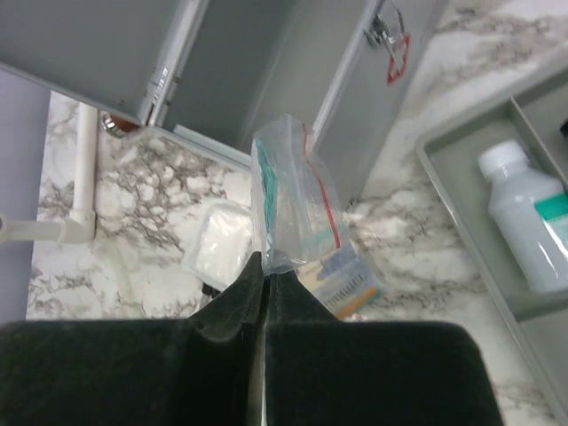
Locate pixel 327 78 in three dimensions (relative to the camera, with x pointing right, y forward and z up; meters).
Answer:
(0.042, 0.349, 0.137)

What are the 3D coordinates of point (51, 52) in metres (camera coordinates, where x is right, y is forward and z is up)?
(-0.165, 0.242, 0.114)

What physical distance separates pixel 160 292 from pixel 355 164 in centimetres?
30.0

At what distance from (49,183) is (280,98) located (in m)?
0.472

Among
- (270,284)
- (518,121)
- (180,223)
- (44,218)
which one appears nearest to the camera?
(270,284)

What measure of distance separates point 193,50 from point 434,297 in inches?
11.45

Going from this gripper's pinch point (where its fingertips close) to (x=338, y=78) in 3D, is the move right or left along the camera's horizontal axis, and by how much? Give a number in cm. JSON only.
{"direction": "right", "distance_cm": 3.8}

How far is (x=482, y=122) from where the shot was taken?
266 millimetres

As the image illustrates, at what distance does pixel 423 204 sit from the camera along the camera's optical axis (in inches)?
11.56

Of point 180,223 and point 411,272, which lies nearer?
point 411,272

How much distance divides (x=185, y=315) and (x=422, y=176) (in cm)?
30.6

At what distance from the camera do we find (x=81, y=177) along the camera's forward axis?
0.510m

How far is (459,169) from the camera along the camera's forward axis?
0.282m

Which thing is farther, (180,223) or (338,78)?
(180,223)

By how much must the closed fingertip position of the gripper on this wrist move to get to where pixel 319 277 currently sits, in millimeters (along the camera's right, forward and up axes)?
(36, 163, -36)

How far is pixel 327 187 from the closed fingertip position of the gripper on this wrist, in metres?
0.040

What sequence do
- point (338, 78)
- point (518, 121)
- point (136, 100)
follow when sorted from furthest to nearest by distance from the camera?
point (136, 100) > point (518, 121) > point (338, 78)

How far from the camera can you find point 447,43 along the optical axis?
0.297m

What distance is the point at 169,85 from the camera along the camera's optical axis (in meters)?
0.294

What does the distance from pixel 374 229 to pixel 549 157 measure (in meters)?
0.137

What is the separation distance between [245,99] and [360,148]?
0.152 metres

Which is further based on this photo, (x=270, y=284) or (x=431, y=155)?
(x=431, y=155)

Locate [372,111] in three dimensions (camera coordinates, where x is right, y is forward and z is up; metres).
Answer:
(0.066, 0.267, 0.080)

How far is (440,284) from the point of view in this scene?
28.1cm

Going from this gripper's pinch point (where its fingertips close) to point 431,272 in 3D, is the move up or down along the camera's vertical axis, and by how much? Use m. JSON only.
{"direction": "down", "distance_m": 0.028}

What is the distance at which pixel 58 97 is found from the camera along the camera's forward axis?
0.618 meters

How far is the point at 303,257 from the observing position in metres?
0.129
